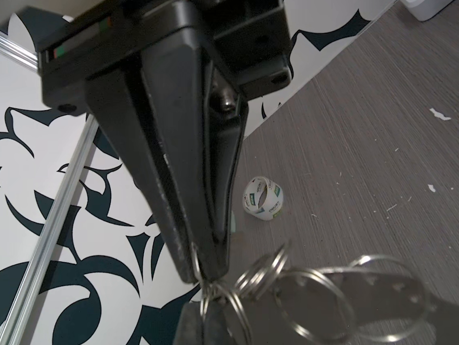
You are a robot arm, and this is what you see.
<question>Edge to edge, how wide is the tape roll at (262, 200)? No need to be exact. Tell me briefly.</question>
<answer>My estimate is 10 cm.</answer>
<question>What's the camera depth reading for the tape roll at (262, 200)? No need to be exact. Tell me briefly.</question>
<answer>It's roughly 63 cm from the lens.</answer>
